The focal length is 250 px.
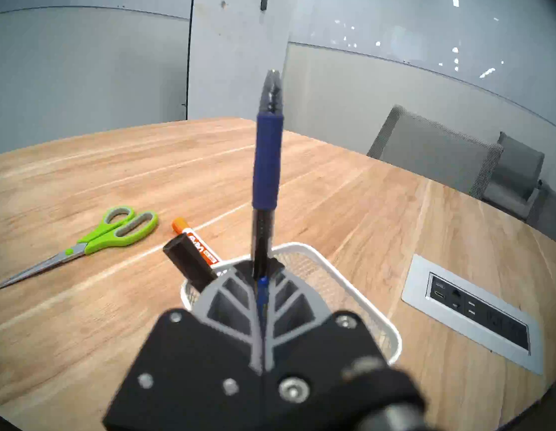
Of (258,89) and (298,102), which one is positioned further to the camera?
(298,102)

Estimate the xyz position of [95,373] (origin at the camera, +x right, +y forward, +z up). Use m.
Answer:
(-0.143, 0.161, -0.129)

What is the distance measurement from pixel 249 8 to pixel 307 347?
2503 millimetres

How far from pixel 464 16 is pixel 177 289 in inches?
107.15

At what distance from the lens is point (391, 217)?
0.484 metres

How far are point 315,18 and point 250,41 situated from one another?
806 millimetres

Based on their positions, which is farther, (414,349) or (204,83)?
(204,83)

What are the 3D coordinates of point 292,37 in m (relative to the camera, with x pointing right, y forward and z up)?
(0.182, 2.397, 1.920)

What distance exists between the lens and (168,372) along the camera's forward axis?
0.054 metres

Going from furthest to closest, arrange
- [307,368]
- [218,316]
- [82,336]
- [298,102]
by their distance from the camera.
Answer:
[298,102], [82,336], [218,316], [307,368]

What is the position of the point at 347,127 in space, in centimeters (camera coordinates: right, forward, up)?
(72.2, 245.9, 90.1)

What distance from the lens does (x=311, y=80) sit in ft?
8.121

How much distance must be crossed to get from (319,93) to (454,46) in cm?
131.9

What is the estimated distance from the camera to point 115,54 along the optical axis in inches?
54.57

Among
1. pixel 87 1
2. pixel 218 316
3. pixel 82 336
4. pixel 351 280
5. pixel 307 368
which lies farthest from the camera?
pixel 87 1

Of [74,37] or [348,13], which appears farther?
[348,13]

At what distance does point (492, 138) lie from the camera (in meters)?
1.803

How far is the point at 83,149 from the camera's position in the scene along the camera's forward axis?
47.2cm

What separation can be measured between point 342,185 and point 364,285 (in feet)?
0.999

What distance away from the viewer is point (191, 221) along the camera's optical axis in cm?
34.7

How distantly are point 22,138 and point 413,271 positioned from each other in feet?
6.732

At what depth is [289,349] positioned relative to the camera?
65mm

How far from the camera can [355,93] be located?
229.7 centimetres
